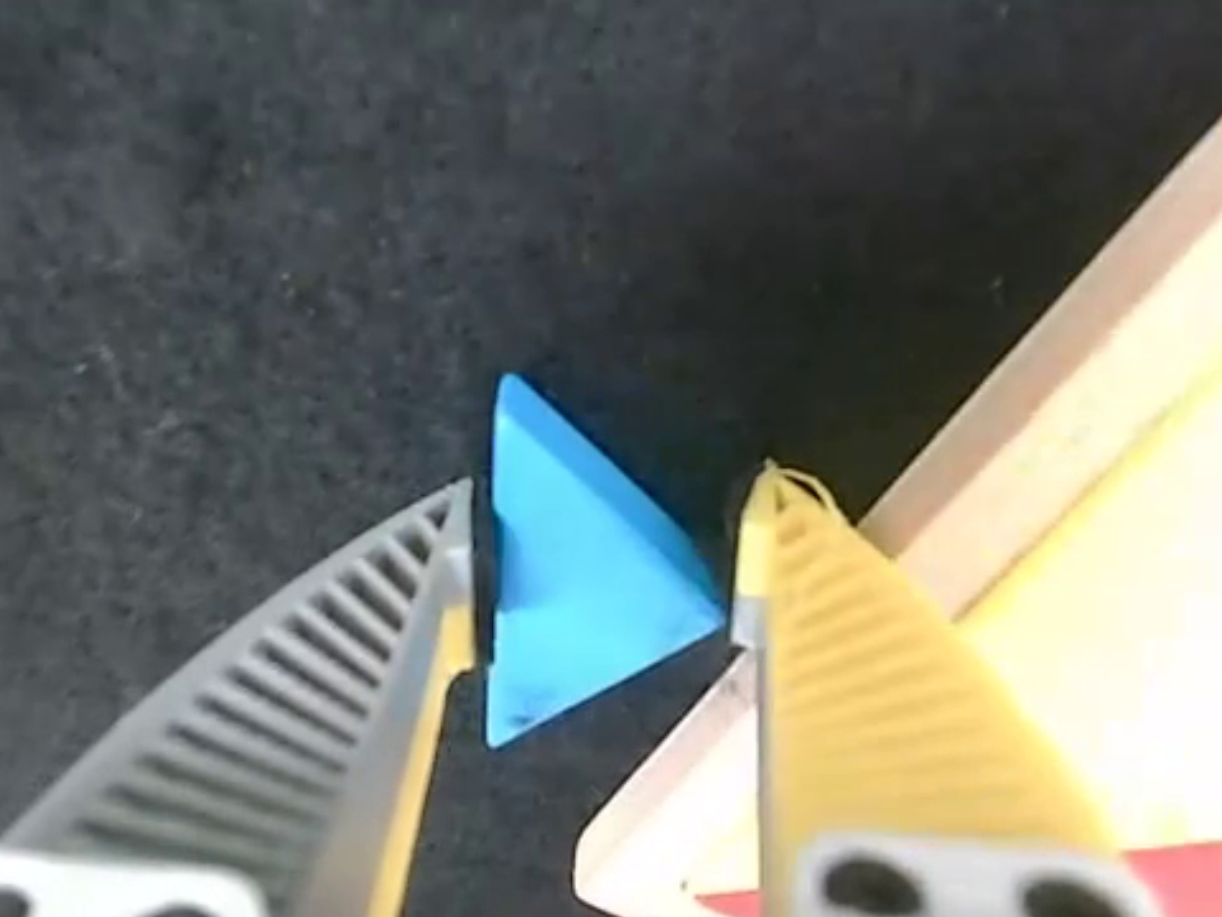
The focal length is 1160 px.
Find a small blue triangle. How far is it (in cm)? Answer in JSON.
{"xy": [568, 518], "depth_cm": 10.6}
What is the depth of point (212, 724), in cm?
9.0
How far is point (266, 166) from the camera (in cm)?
9.7
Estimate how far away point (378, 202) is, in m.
0.098
